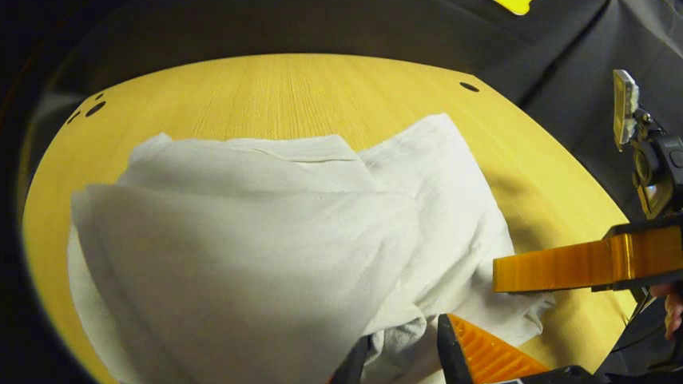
Please tell me the depth of the spot at x=585, y=187 as seen from the camera. Report lengths in centimetres. Digits only.
30.8
Which sits closer to the camera, the spot at x=319, y=250 or the spot at x=196, y=125, in this frame?
spot at x=319, y=250
What is the distance between the camera and the spot at x=440, y=253? Report lengths in centimetres. Digits only.
15.3
